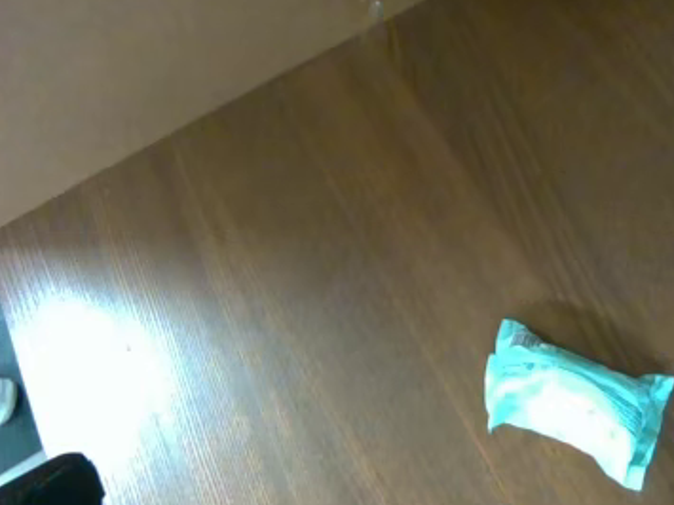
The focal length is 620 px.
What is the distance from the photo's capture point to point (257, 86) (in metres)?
0.569

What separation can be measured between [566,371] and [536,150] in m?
0.191

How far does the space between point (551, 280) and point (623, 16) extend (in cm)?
25.0

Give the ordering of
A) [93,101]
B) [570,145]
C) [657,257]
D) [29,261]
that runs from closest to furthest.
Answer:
[657,257] < [570,145] < [93,101] < [29,261]

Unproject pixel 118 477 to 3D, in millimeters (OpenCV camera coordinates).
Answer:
(-30, 32, 92)

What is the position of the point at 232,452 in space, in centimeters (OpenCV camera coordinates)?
(-7.2, 14.3, 45.5)

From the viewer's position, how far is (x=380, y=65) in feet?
1.789

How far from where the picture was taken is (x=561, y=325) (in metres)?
0.421

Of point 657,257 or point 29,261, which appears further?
point 29,261

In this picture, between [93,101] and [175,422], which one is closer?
[175,422]

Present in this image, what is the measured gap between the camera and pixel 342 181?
512mm

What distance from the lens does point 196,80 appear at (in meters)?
0.532

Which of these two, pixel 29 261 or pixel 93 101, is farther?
pixel 29 261

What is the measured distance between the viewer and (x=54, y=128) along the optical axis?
516mm

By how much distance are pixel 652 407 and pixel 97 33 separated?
0.448 metres

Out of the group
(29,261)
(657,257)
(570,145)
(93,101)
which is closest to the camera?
(657,257)

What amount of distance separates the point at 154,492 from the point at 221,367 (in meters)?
0.097

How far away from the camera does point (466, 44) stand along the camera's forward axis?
0.531m

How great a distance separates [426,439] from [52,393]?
11.50 inches

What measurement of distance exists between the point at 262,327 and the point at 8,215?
0.253m

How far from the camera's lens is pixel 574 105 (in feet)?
1.580

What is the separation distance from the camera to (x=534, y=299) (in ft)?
1.422

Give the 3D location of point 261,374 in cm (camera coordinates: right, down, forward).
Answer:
(-5.4, 9.1, 47.0)
